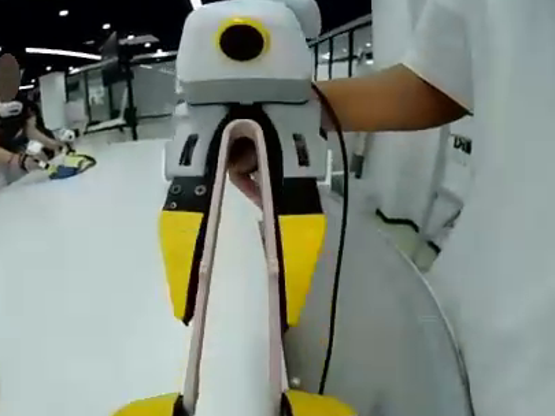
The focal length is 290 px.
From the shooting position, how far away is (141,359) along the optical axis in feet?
0.963

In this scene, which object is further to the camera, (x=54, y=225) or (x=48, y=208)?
(x=48, y=208)

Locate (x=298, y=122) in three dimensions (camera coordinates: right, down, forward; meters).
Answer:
(0.013, -0.050, 0.165)

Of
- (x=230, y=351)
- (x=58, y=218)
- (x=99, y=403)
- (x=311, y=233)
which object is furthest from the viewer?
(x=58, y=218)

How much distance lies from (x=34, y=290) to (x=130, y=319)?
0.624 ft

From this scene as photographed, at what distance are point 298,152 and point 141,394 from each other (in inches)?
11.62

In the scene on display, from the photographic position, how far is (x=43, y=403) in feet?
0.593

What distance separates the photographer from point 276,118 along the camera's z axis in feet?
0.541

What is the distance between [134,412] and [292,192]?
12.5 cm

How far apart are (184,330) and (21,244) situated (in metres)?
0.451

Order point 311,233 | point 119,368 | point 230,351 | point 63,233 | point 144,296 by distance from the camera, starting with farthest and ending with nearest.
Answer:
point 63,233 → point 144,296 → point 230,351 → point 119,368 → point 311,233

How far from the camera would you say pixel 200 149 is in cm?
15.7

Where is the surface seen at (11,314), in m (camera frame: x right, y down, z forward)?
(-0.392, 0.143, 0.274)

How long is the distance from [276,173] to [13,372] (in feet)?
1.229

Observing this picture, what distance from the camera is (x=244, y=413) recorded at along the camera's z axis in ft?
0.848

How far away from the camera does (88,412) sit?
0.197 m

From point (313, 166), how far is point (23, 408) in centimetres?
36.5

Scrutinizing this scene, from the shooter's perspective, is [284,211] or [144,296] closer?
[284,211]

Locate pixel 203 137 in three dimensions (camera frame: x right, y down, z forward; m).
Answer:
(-0.041, -0.041, 0.159)

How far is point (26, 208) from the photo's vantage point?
61.8 cm

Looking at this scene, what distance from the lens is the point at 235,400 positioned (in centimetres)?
27.4

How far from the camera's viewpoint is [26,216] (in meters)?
0.573

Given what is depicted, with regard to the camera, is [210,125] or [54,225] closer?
[210,125]
